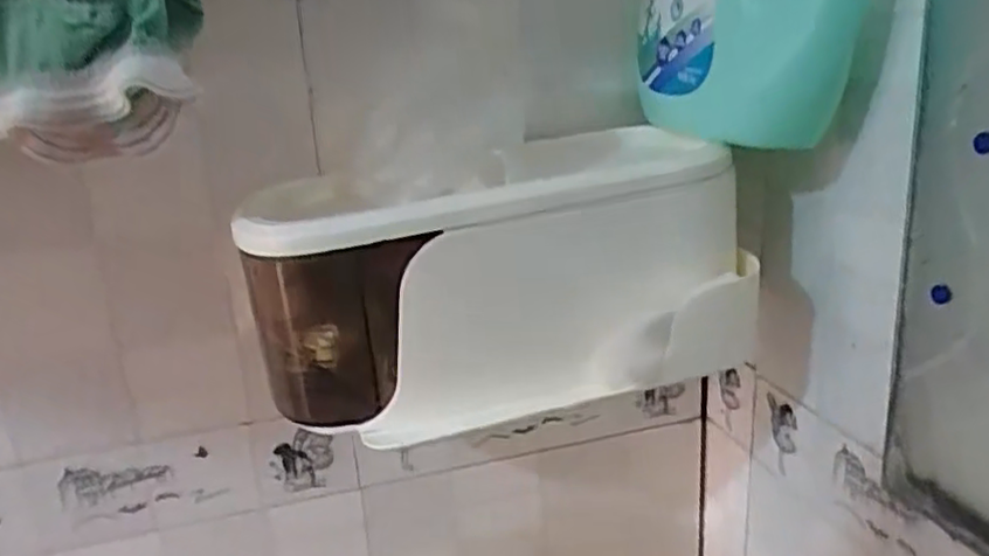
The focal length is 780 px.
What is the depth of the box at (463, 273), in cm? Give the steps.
Endpoints: (257, 337), (736, 222)
Real span ≈ 29.8 cm
Apparent span = √((736 − 257)² + (337 − 222)²) = 493 px
Depth = focal length × real span ÷ apparent span = 780 × 29.8 ÷ 493 = 47.1 cm
